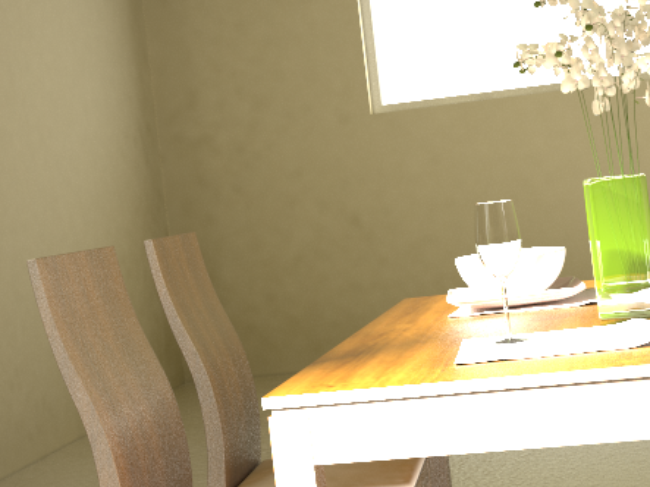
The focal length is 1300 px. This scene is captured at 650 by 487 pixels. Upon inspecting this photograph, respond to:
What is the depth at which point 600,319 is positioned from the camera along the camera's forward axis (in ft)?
7.55

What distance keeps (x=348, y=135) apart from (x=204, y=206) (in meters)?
1.02

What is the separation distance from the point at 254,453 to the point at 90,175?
4.28 meters

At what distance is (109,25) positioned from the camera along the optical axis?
7562 millimetres

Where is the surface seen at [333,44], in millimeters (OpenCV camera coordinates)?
(54, -1222, 7945)

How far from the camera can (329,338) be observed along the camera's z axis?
8.06 meters

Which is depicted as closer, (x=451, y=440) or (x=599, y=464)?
(x=451, y=440)

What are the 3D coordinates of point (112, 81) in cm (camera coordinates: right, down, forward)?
(-123, -94, 752)

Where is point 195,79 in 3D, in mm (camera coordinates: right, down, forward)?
(-809, -1026, 8138)

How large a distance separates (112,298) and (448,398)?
33.0 inches

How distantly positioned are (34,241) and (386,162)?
96.3 inches

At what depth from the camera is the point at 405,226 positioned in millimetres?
7918

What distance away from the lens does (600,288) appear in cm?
230

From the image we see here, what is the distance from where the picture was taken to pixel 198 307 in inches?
114

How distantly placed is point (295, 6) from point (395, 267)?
5.65 ft

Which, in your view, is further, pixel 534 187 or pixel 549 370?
pixel 534 187

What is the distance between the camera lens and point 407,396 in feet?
6.00

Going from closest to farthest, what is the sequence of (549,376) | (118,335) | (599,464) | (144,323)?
(549,376)
(118,335)
(599,464)
(144,323)

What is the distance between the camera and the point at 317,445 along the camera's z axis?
187 cm

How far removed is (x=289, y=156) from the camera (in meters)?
8.04

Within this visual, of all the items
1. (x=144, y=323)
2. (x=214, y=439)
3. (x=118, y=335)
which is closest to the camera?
(x=118, y=335)

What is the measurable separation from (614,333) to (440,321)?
57 centimetres

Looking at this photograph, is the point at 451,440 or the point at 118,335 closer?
the point at 451,440
